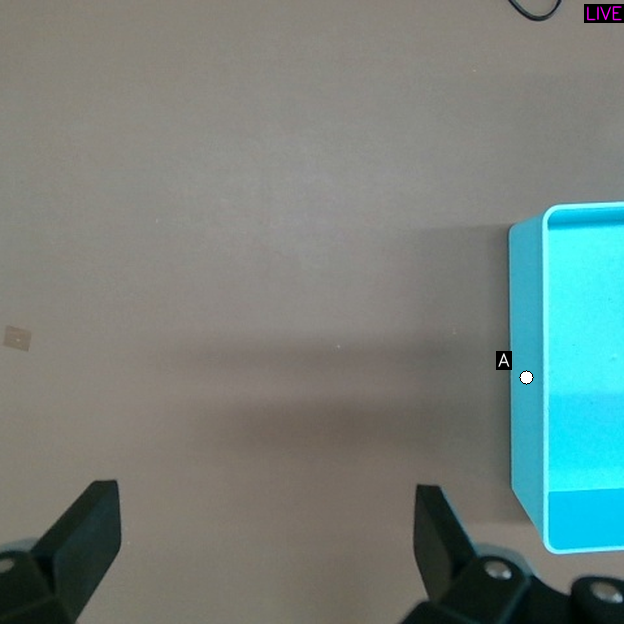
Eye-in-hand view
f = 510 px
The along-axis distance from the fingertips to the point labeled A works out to 33 cm.
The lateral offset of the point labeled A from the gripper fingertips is 23 cm to the right.
